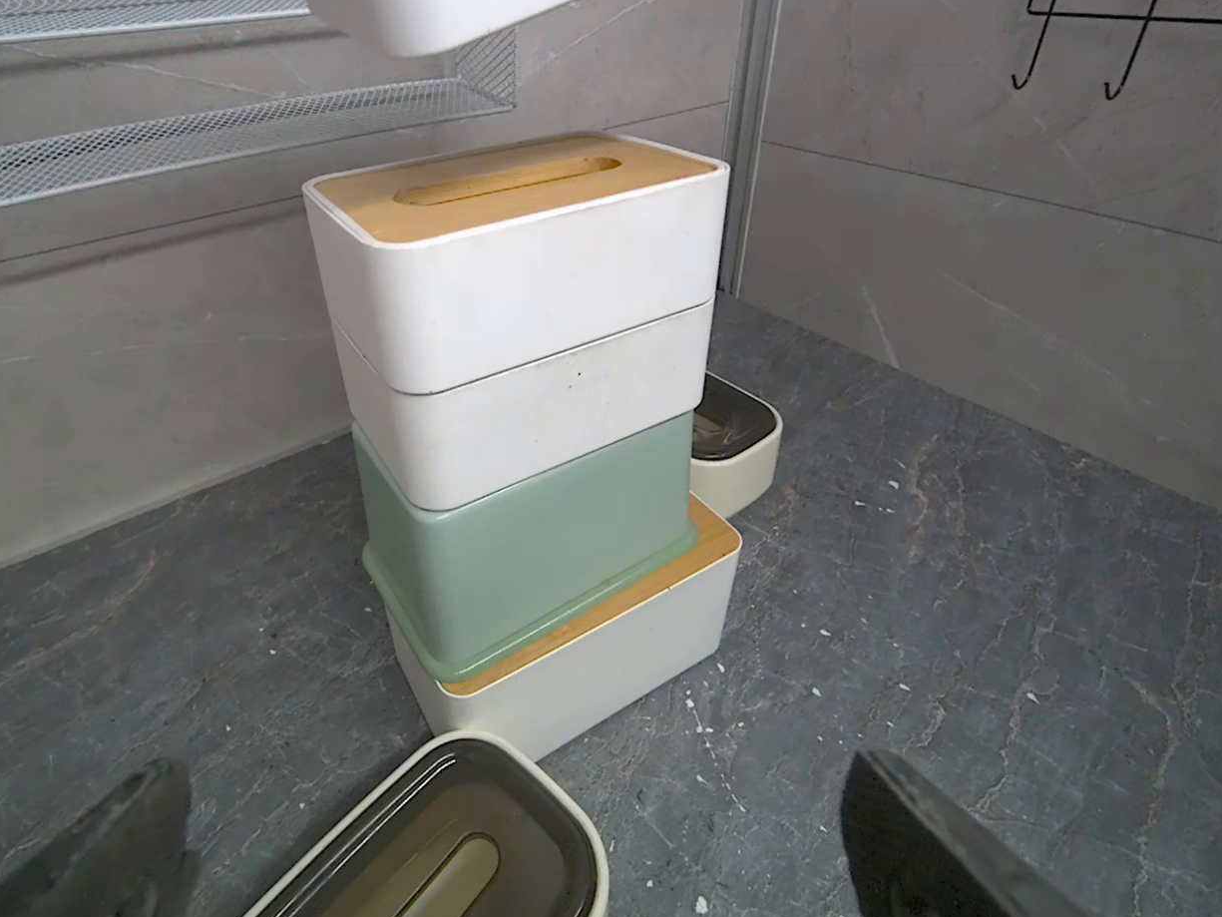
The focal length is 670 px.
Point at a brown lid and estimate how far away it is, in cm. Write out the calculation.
Location: (425, 200)
Endpoints: (344, 213), (687, 154)
Size in the image = sqrt((687 - 344)^2 + (213 - 154)^2) = 348 px
Physical size: about 16.2 cm
Depth = focal length * physical size / size in the image = 670 * 16.2 / 348 = 31.2 cm
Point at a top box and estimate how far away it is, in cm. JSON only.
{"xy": [492, 258], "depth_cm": 25.6}
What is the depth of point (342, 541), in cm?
57.4
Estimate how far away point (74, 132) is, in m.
0.507
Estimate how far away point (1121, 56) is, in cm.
57.3
